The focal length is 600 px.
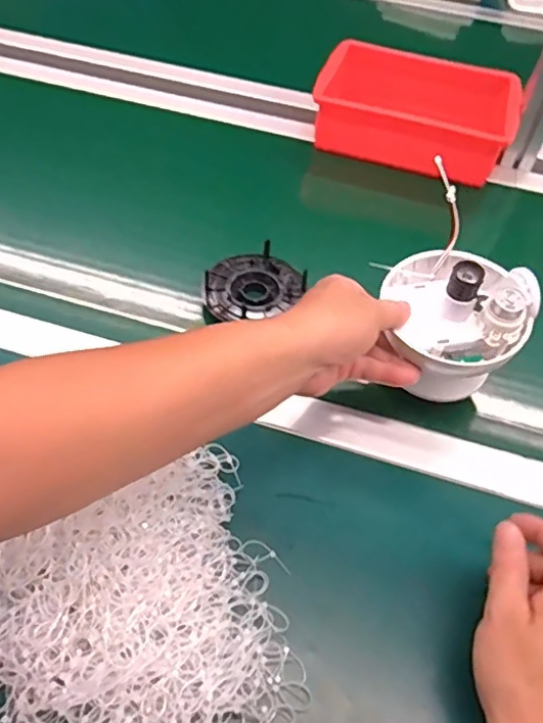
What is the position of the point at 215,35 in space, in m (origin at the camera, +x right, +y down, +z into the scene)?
(-0.121, -0.699, 1.266)

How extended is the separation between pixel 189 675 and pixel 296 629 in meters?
0.080

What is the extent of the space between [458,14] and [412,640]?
112.5 centimetres

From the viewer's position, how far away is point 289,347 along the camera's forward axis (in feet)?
1.268

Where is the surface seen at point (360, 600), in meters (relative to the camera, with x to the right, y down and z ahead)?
(0.063, 0.171, 0.427)

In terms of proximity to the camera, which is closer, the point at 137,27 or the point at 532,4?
the point at 532,4

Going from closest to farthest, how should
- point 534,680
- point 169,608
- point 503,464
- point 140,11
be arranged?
point 534,680
point 169,608
point 503,464
point 140,11

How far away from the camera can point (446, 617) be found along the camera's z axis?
0.425m

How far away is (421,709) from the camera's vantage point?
38.1cm

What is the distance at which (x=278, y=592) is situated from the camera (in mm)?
421

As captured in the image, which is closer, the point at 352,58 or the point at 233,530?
the point at 233,530

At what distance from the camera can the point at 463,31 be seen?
3.919 ft

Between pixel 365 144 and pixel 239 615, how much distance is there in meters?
0.591

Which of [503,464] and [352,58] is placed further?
[352,58]

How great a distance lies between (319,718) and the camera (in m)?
0.378

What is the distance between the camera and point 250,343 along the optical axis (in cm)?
38.0

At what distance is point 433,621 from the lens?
16.66 inches

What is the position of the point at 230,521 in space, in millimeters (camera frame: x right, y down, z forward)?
(-30, 118, 439)

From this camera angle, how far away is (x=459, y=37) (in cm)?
121.0

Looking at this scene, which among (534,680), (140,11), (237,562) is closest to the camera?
(534,680)

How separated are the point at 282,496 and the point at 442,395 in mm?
162

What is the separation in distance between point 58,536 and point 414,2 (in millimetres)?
1177

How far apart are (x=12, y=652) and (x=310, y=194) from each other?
654 millimetres
